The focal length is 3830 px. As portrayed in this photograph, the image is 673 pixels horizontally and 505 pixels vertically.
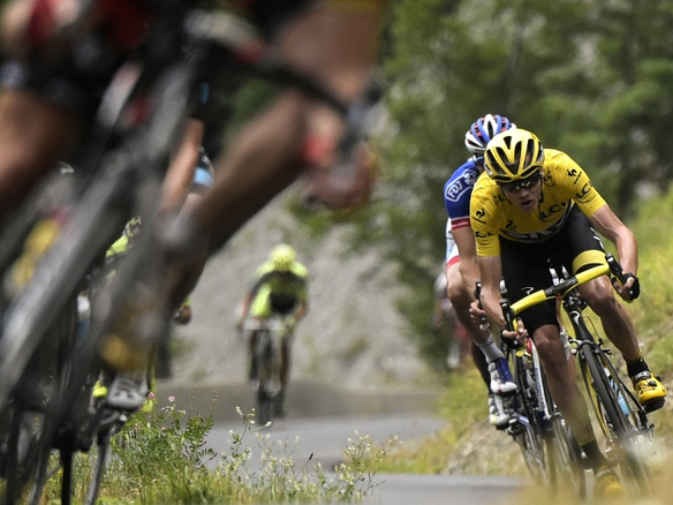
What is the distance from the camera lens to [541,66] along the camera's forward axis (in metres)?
78.4

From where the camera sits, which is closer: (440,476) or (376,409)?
(440,476)

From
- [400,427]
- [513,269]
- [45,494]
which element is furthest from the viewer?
[400,427]

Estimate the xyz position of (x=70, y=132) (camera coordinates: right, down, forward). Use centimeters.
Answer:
(-60, -27, 864)

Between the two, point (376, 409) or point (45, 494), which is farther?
point (376, 409)

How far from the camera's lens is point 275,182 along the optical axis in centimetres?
861

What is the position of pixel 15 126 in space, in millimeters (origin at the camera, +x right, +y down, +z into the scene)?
(-712, -280, 8494)

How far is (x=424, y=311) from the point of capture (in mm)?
77398

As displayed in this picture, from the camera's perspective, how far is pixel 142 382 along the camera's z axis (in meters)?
12.9

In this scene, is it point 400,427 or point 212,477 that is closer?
point 212,477

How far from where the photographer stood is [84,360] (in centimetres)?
833

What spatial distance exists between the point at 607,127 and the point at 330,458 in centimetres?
3443

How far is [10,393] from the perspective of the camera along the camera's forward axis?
26.5 ft

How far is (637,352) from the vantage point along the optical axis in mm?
21172

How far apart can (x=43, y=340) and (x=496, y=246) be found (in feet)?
47.6

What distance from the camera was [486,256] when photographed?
22866 millimetres

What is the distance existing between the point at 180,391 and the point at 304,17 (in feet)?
136

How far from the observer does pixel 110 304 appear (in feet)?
26.8

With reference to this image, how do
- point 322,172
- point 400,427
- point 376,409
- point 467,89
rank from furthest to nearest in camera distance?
1. point 467,89
2. point 376,409
3. point 400,427
4. point 322,172

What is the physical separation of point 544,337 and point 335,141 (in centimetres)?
1320

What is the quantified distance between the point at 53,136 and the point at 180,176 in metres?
3.15

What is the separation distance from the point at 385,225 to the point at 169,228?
70.7 metres

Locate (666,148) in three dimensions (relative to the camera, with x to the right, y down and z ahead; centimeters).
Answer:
(615, -194, 7134)
